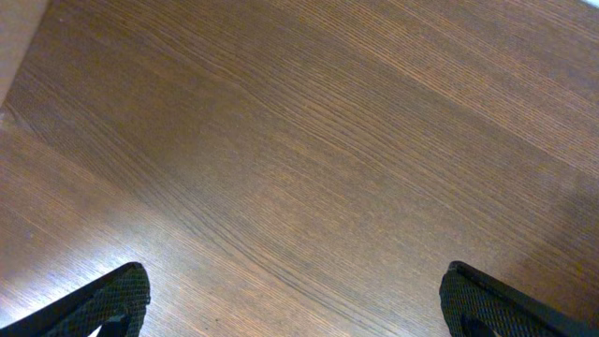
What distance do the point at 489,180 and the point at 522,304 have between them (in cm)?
30.3

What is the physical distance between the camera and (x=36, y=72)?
37.7cm

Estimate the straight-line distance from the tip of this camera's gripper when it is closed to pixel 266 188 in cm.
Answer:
25.8

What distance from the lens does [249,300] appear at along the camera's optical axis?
35.6cm

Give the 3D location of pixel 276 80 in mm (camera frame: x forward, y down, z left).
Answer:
(346, -101, 27)

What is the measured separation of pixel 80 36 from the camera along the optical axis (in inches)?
14.54

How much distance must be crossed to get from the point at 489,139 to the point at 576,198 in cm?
10.8

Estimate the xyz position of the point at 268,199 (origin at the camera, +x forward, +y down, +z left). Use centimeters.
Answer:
(35.0, 3.5, 3.7)

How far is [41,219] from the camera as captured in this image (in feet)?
1.25

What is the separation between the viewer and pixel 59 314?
63 millimetres

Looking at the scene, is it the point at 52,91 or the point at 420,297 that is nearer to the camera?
the point at 420,297

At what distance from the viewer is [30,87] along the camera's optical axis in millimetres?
378

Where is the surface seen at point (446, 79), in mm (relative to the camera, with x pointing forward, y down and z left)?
(327, -98, -158)

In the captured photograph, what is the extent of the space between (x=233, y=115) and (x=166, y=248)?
179mm

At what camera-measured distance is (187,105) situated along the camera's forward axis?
0.36m

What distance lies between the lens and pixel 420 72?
0.33m

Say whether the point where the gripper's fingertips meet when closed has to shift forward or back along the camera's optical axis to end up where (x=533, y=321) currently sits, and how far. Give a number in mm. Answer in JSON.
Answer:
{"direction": "back", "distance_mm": 35}

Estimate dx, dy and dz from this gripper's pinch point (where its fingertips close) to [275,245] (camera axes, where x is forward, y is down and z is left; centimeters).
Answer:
(25.6, 5.4, 2.8)

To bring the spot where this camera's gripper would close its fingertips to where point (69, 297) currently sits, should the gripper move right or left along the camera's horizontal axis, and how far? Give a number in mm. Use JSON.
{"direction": "left", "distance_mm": 53}

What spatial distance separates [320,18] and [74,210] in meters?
0.38

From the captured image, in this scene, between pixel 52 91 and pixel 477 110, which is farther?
pixel 52 91

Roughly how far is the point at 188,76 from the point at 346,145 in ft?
0.66

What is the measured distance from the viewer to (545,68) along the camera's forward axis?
316mm

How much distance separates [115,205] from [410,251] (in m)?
0.35
